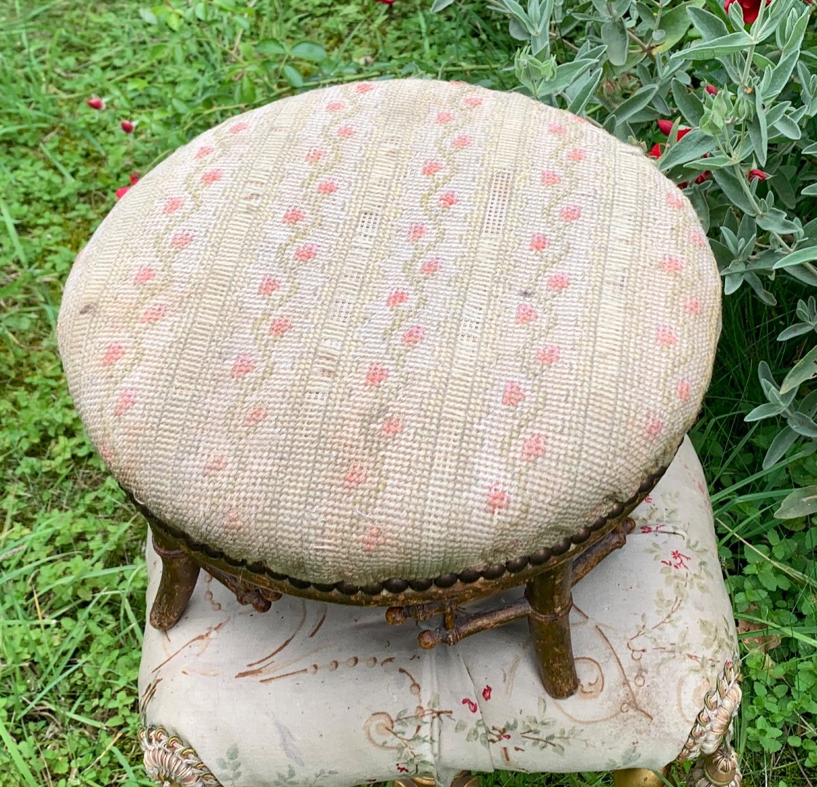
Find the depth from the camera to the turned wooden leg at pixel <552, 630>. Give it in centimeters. 73.5 cm.
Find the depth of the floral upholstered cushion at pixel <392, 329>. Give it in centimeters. 68.6 cm.
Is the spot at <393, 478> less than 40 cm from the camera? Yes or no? No.
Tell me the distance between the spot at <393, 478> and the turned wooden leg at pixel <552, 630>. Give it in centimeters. 15.5 cm.
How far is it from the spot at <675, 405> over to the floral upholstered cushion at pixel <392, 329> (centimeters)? 14.6 cm.
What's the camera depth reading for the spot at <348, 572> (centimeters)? 64.6 cm.
